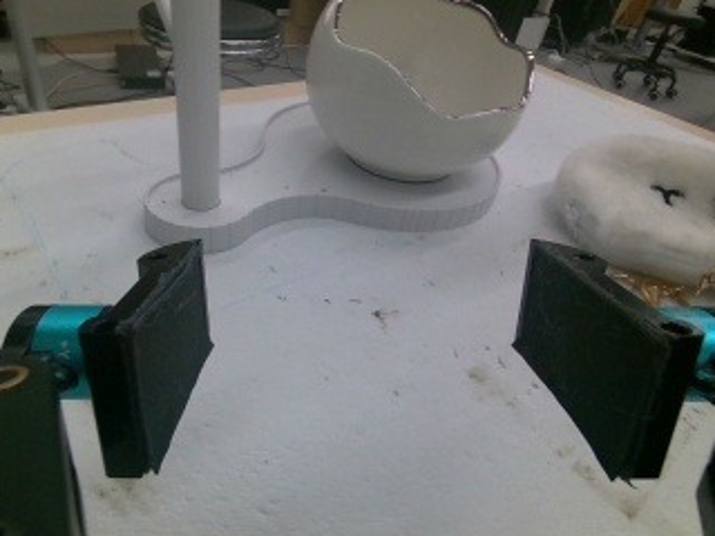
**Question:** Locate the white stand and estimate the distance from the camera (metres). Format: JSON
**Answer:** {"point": [318, 206], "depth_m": 0.29}

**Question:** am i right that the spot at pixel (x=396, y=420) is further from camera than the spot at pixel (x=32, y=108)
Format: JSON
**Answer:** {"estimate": false}

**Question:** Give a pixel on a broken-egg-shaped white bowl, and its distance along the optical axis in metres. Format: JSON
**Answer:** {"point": [418, 101], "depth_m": 0.25}

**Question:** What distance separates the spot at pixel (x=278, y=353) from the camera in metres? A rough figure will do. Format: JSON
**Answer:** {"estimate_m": 0.20}

